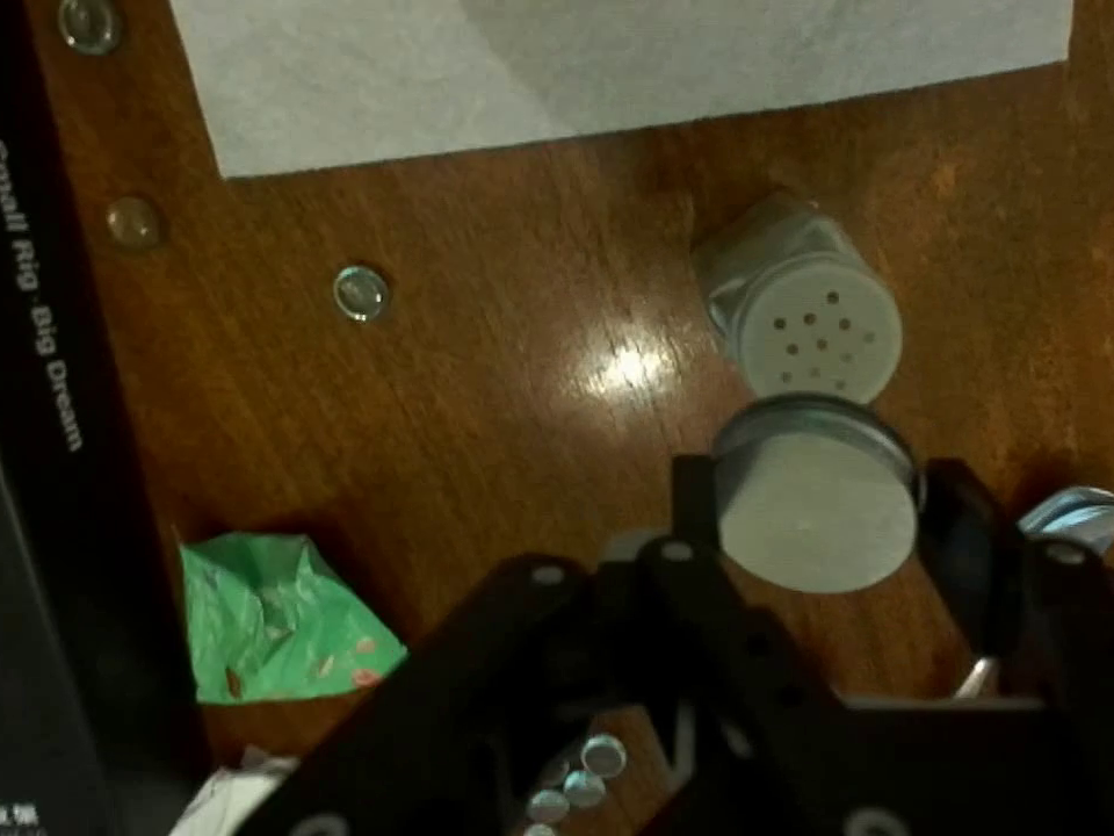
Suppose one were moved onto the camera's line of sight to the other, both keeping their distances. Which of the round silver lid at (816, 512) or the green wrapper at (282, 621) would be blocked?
The green wrapper

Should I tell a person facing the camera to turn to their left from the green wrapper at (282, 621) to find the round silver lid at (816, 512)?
Yes

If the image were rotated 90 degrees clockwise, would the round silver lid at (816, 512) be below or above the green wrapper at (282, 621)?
Below

